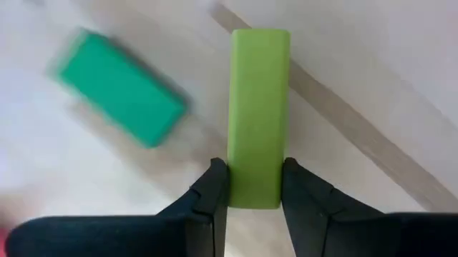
[request] Looking at the picture, what's the actual width of the lime green bar block @ column 257, row 93 in cm?
[reply] 2.4 cm.
[request] What's the 3D distance the lime green bar block @ column 257, row 93 to the dark green block @ column 118, row 86 in cm?
[reply] 6.7 cm.
[request] Please tell me how long the lime green bar block @ column 257, row 93 is. I need it in cm.
[reply] 7.4 cm.
[request] How far from the camera would you say the lime green bar block @ column 257, row 93 is in cm?
[reply] 9.4 cm.
[request] depth of the dark green block @ column 118, row 86
I need it in cm.
[reply] 11.1 cm.
